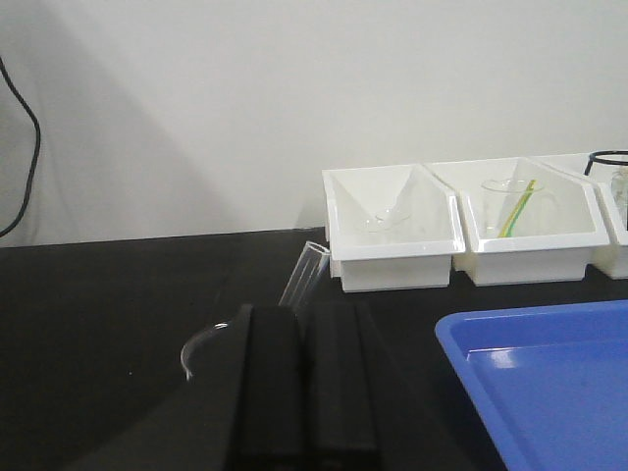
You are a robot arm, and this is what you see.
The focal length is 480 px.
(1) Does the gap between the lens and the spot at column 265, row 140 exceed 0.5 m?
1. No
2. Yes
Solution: 2. Yes
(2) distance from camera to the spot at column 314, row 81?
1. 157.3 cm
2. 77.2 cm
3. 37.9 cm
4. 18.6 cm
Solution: 2. 77.2 cm
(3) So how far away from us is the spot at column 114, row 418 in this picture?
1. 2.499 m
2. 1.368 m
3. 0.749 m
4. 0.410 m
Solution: 4. 0.410 m
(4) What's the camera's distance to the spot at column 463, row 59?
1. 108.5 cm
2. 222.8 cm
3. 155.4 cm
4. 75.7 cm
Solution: 4. 75.7 cm
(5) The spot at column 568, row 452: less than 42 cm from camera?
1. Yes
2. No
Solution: 1. Yes
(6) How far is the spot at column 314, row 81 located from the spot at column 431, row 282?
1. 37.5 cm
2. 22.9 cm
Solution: 1. 37.5 cm
